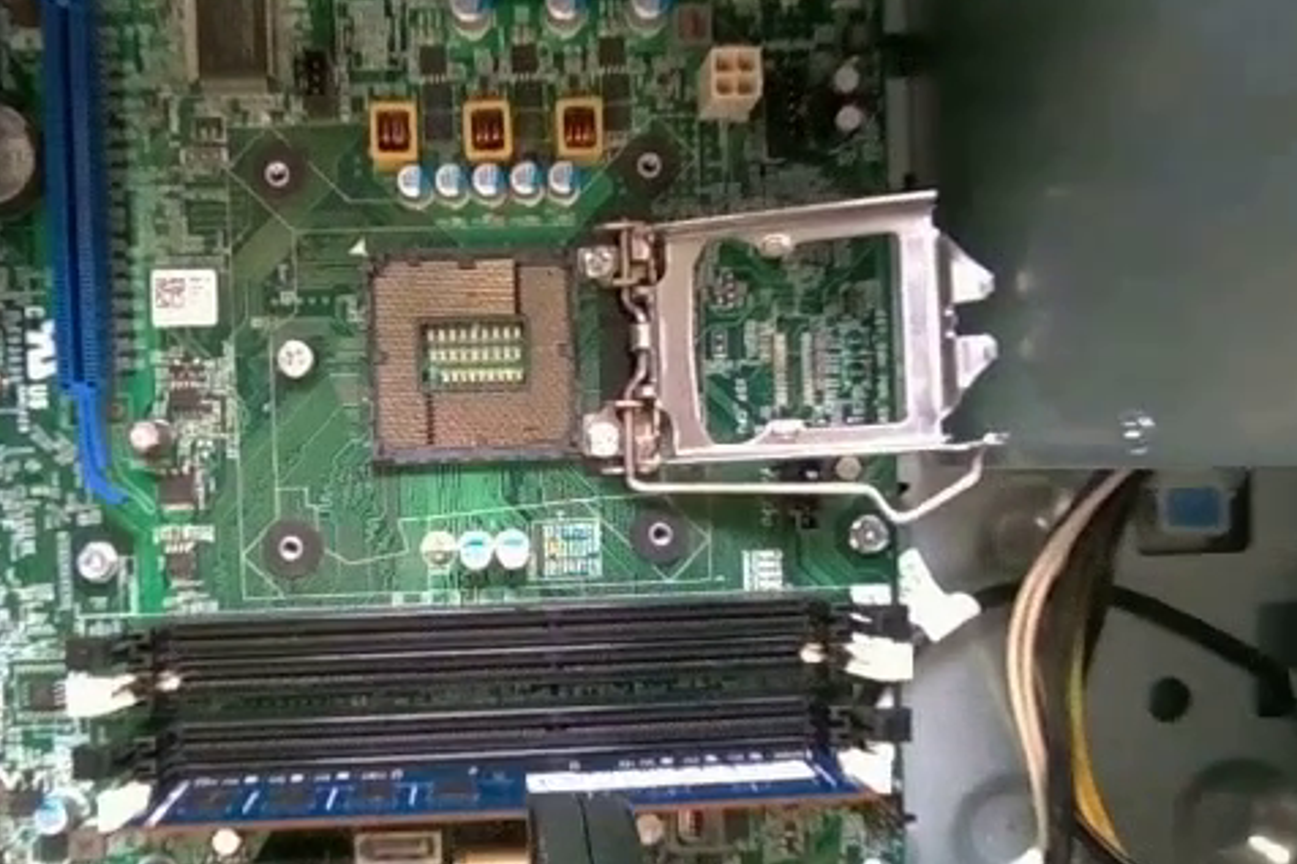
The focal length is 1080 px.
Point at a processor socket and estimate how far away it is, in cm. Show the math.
Pixel: (480, 355)
Edge pixels: (375, 361), (574, 353)
Span in the image = sqrt((574 - 375)^2 + (361 - 353)^2) = 199 px
Actual span: about 4.0 cm
Distance = focal length * actual span / span in the image = 1080 * 4.0 / 199 = 21.7 cm
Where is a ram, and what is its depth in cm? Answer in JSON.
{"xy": [341, 797], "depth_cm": 20.1}
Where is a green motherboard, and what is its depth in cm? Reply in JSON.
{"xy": [314, 464], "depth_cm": 21.7}
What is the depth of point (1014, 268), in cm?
18.8
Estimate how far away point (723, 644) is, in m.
0.216
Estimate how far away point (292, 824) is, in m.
0.195
